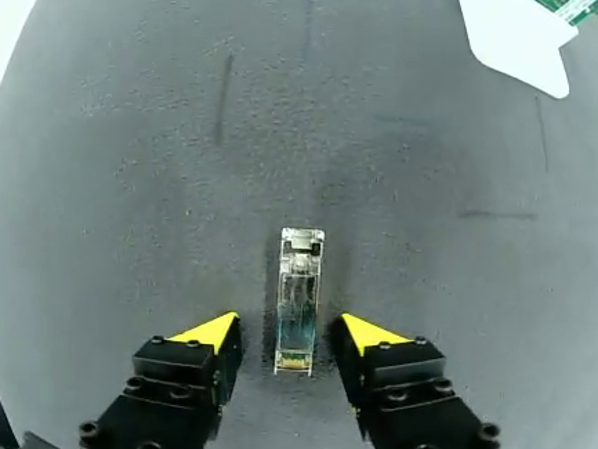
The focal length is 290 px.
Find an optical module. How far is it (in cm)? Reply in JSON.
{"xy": [299, 299], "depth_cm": 10.2}
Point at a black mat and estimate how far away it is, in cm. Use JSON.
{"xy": [129, 148], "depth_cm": 10.9}
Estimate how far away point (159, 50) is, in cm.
11.2
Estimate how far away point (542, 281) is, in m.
0.11
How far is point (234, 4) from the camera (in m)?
0.11
